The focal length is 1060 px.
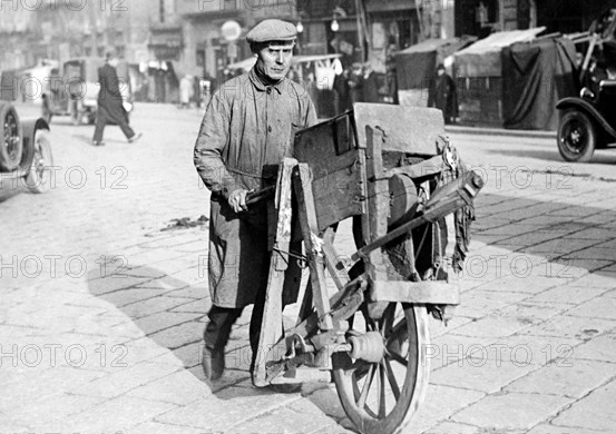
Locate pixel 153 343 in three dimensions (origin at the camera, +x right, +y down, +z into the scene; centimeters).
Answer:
(-91, 74, 622)

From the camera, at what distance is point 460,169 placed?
4083 mm

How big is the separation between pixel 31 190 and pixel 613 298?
9077 mm

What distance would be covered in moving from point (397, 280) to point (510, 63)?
20814 millimetres

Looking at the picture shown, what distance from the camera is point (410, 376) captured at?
160 inches

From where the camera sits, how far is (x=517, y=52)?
2381cm

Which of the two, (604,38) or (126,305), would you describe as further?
(604,38)

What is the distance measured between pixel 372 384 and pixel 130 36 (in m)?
59.1

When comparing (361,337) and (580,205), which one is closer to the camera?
(361,337)

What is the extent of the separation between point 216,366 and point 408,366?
1.42 m

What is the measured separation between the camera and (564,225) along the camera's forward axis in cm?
991

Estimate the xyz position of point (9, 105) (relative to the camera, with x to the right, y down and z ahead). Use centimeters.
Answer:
(-354, -133, 1259)

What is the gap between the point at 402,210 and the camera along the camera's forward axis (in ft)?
13.3

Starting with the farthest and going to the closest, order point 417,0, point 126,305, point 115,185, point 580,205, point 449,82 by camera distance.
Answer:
point 417,0 > point 449,82 > point 115,185 > point 580,205 > point 126,305

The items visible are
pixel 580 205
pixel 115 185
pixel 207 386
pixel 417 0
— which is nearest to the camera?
pixel 207 386

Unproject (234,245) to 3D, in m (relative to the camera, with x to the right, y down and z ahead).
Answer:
(-0.34, 0.13, 4.91)

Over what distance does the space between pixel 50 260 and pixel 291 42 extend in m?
4.89

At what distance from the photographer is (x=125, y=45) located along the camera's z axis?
61.3 meters

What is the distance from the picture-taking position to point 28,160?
1352cm

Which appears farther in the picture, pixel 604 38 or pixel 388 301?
pixel 604 38

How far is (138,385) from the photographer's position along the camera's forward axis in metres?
5.39

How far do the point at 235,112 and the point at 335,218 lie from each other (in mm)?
891

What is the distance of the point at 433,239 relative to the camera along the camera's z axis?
4.22 m
